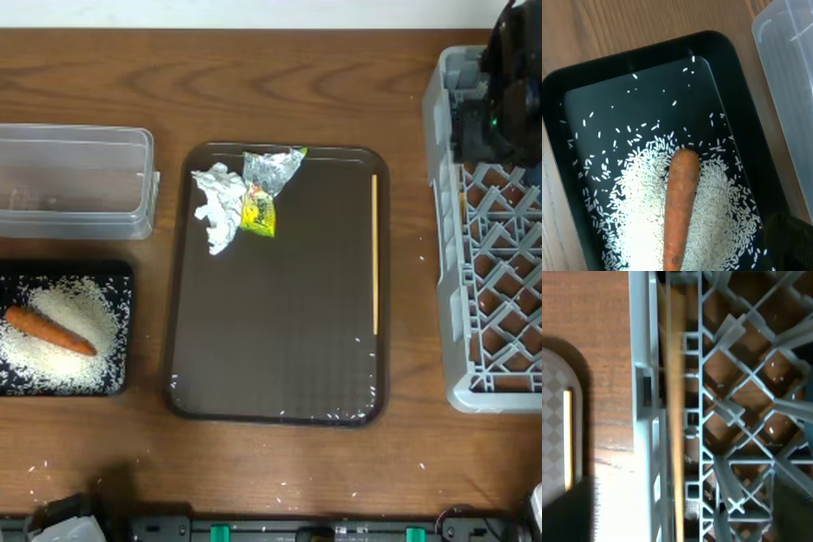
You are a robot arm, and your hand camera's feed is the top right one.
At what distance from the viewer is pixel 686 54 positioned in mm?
294

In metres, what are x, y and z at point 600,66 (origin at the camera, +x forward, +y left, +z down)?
(0.252, 0.072, -0.064)

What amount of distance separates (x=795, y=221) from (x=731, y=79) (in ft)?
0.71

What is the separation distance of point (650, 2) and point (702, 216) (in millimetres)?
229

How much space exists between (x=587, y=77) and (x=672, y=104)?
90 millimetres

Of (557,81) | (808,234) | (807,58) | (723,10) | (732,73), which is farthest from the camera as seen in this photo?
(723,10)

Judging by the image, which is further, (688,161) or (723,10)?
(723,10)

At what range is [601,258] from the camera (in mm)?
261

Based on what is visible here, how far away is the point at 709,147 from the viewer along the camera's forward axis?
30.0 centimetres

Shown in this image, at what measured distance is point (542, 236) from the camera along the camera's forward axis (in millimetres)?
248

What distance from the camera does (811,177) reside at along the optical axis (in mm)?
305

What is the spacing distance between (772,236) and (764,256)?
23.6 cm

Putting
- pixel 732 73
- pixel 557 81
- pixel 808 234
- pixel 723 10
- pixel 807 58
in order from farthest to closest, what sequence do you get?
pixel 723 10 → pixel 732 73 → pixel 807 58 → pixel 557 81 → pixel 808 234

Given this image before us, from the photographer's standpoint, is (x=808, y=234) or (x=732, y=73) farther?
(x=732, y=73)

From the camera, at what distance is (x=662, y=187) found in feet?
0.92

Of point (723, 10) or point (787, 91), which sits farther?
point (723, 10)

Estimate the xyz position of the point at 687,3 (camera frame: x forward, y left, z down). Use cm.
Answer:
(30.8, -1.0, -14.3)

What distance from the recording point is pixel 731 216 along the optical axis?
11.85 inches

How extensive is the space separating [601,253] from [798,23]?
27.2cm

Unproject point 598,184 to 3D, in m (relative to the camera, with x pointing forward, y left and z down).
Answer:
(0.265, 0.076, 0.048)

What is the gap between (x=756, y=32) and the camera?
0.32m

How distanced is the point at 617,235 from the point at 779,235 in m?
0.20

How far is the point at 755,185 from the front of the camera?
0.31m
